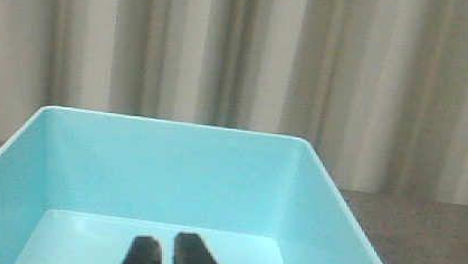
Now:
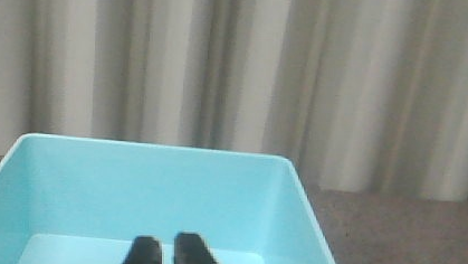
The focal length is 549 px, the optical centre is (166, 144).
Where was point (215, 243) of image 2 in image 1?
[229, 228]
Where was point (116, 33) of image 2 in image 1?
[136, 24]
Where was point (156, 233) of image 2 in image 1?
[170, 212]
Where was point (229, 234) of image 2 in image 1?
[243, 216]
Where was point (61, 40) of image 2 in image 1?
[82, 29]
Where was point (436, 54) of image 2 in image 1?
[450, 54]
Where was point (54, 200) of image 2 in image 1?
[69, 175]
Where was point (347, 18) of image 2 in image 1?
[363, 17]
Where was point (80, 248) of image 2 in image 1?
[94, 224]
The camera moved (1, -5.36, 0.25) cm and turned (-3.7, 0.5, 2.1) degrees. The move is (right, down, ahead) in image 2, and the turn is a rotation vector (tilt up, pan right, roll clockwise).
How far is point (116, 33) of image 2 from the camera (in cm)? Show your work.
Same point in image 1: (136, 24)
Lens distortion: small
Without the rotation = (136, 24) rotated by (3.7, -0.5, -2.1) degrees = (126, -13)
Parallax in y = -13 − 33 = -46 px
Pixels from centre = -13 − 144 = -157 px
Depth = (focal length × move down − pixels from centre × move ahead) ÷ parallax = (549 × (-5.36) − (-157) × 0.25) ÷ (-46) = (-2942.64 − (-39.25)) ÷ (-46) = -2903.39 ÷ (-46) = 63.1 cm
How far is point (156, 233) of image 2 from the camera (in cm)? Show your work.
Same point in image 1: (170, 212)
Lens distortion: small
Without the rotation = (170, 212) rotated by (3.7, -0.5, -2.1) degrees = (167, 176)
Parallax in y = 176 − 233 = -57 px
Pixels from centre = 176 − 144 = 32 px
Depth = (focal length × move down − pixels from centre × move ahead) ÷ parallax = (549 × (-5.36) − 32 × 0.25) ÷ (-57) = (-2942.64 − 8) ÷ (-57) = -2950.64 ÷ (-57) = 51.8 cm
